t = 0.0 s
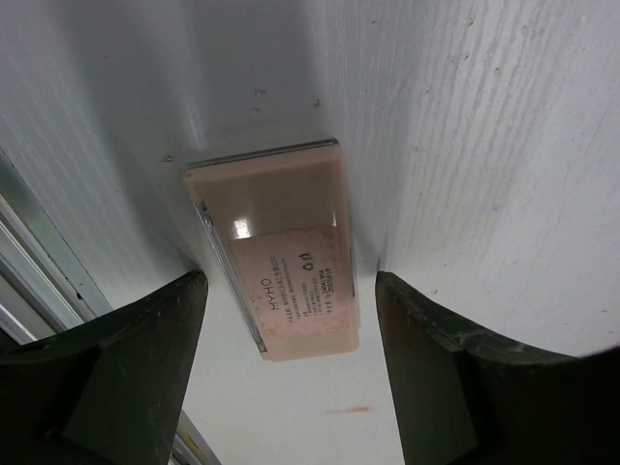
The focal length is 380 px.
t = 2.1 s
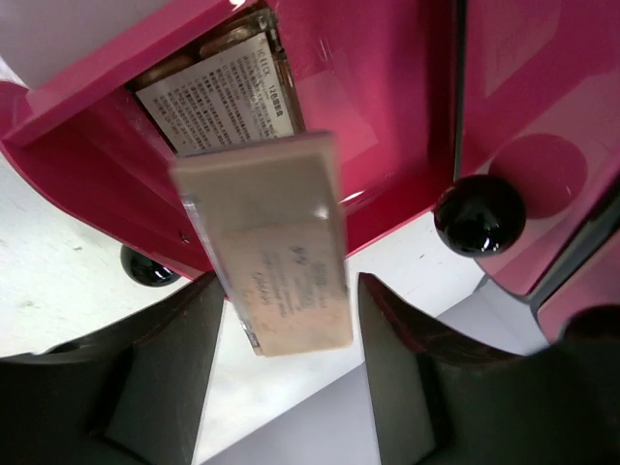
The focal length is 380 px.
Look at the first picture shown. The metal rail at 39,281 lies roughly 0.106 metres from the fingertips.
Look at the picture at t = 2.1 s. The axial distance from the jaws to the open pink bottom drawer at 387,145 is 0.097 metres.
